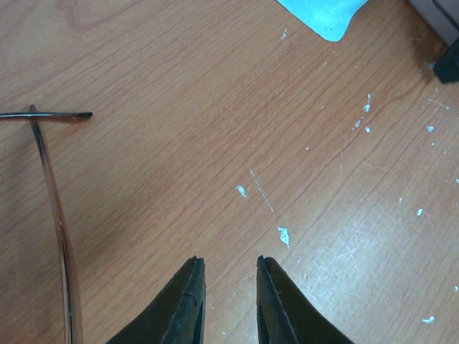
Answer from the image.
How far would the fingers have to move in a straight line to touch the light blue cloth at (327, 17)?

Distance from the claw tips to the light blue cloth is estimated at 20.3 centimetres.

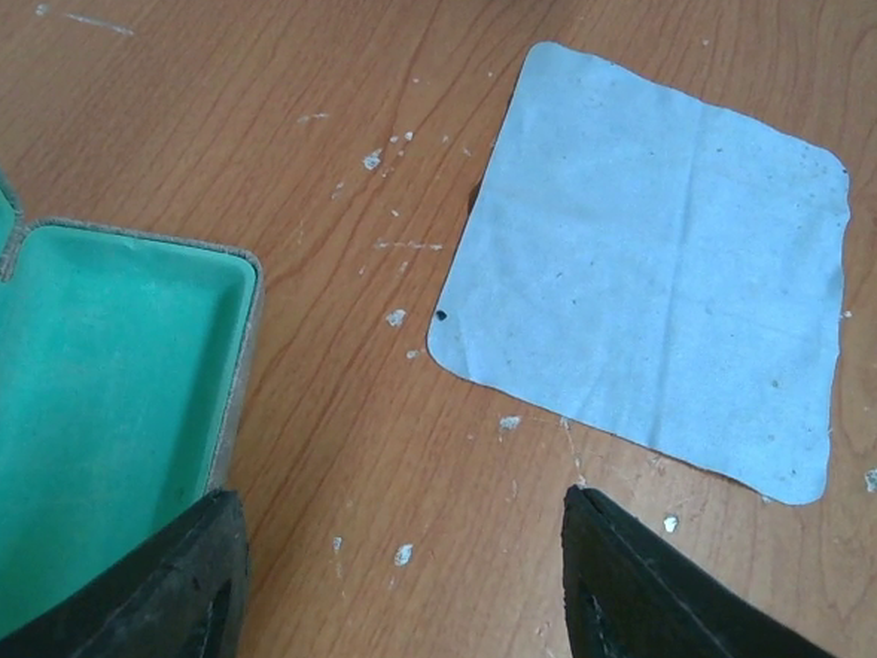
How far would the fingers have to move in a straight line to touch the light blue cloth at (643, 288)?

Distance from the claw tips to the light blue cloth is estimated at 13.7 centimetres.

